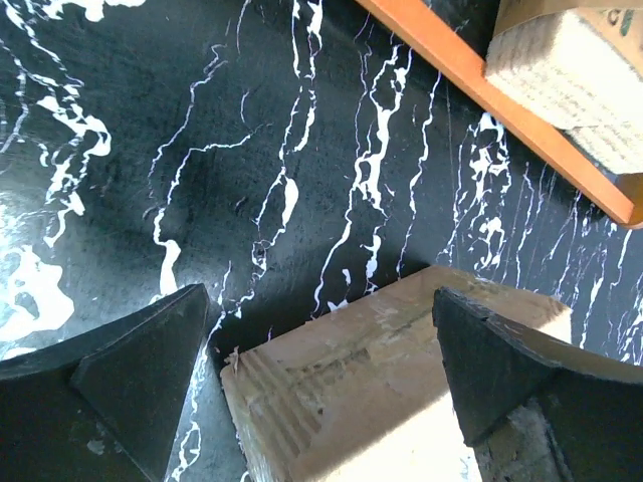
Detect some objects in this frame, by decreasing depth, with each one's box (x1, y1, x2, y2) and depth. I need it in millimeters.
- orange tray: [357, 0, 643, 229], 216 mm
- brown cardboard box: [221, 266, 571, 482], 170 mm

